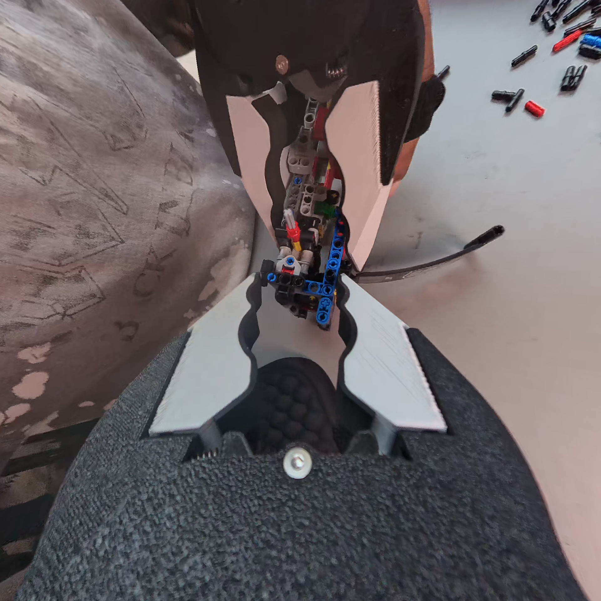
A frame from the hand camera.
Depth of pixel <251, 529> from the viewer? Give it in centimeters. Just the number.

4.3

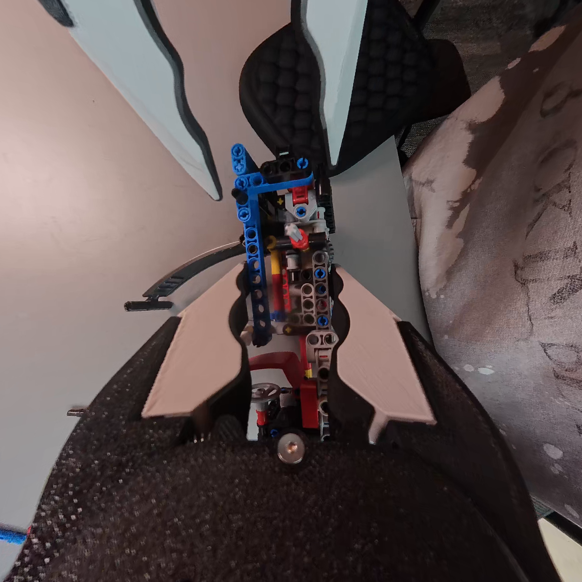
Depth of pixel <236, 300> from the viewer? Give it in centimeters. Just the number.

10.2

